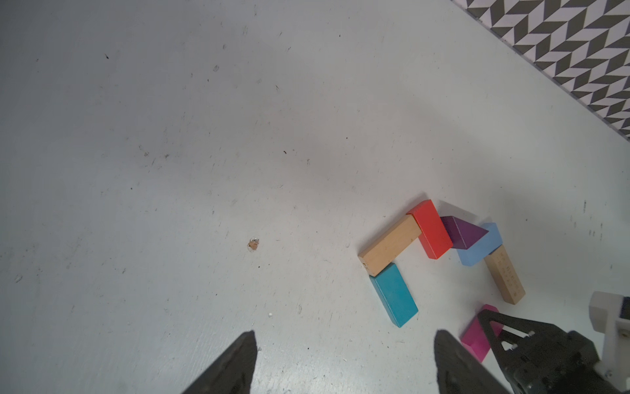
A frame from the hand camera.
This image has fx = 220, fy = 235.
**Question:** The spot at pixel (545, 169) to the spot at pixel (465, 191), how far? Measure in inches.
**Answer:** 6.8 inches

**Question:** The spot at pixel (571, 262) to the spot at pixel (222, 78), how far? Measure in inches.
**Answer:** 21.4 inches

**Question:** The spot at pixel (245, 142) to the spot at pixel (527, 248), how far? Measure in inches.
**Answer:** 16.0 inches

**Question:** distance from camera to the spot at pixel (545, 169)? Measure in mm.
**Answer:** 350 millimetres

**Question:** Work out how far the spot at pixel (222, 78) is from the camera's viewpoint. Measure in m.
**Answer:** 0.219 metres

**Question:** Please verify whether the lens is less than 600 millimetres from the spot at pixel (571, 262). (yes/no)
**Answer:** Yes

